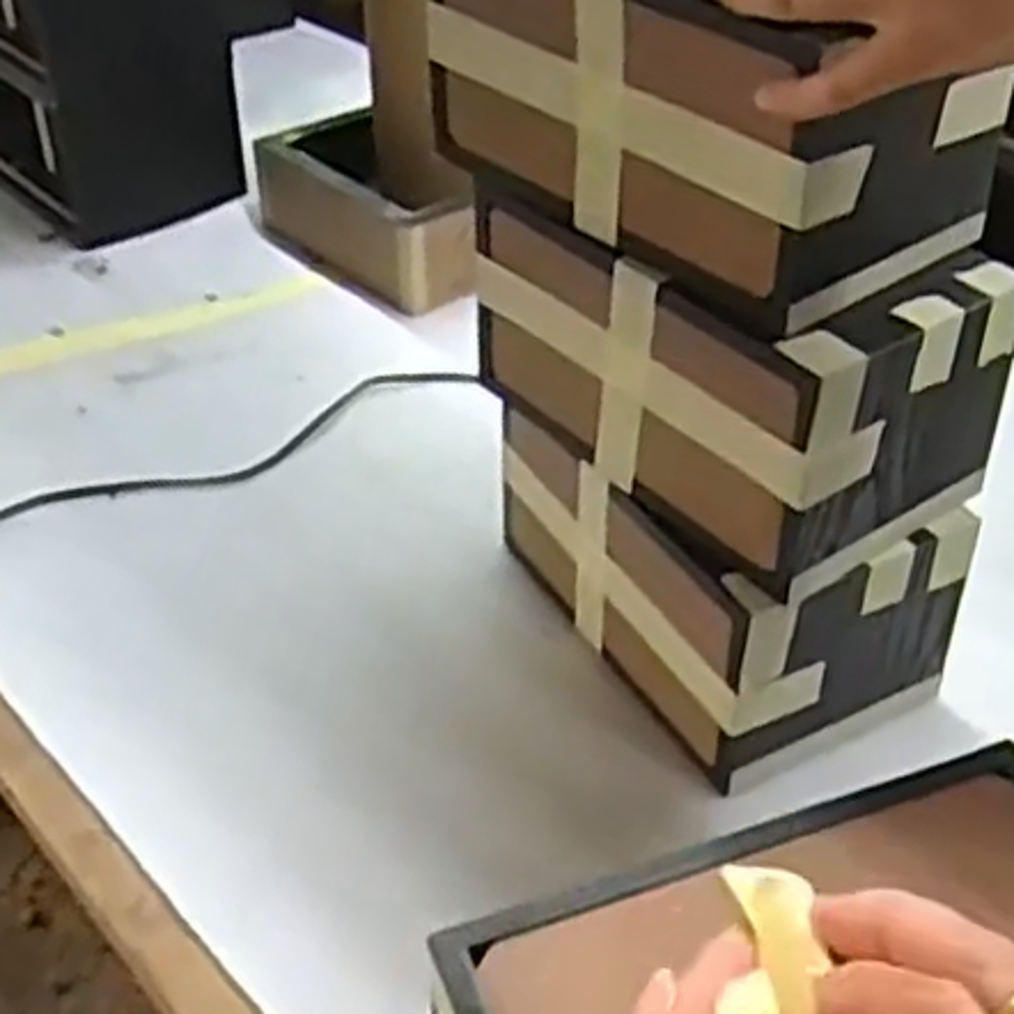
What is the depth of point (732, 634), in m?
0.634
